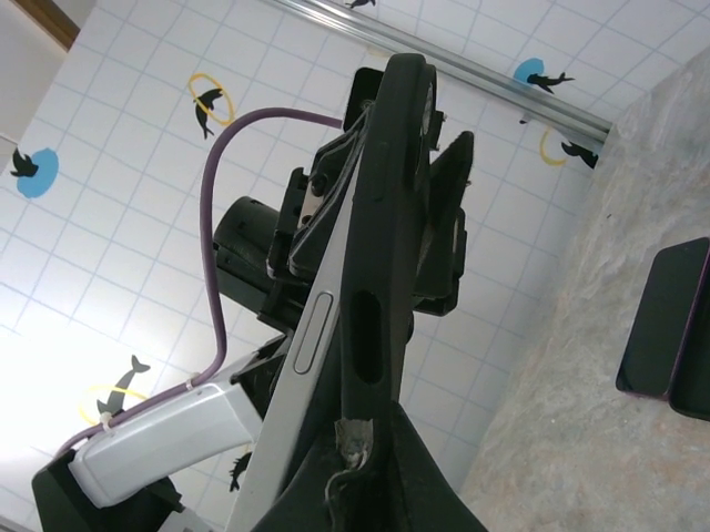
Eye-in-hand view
(1) The phone case at (383, 222) and the point at (99, 131): distance?
Solution: 86.0 cm
(2) The point at (333, 161) and the point at (586, 457): distance?
Solution: 38.9 cm
(3) The point at (609, 513) and the point at (501, 24): distance?
Solution: 65.3 cm
(4) The point at (272, 136) and the point at (602, 381): distance?
Solution: 63.4 cm
(5) How far away does the phone case at (383, 222) sit from the point where this was shot?
Solution: 9.0 cm
(6) Please report the distance between the lens and the point at (99, 131).
Solution: 77.1 cm
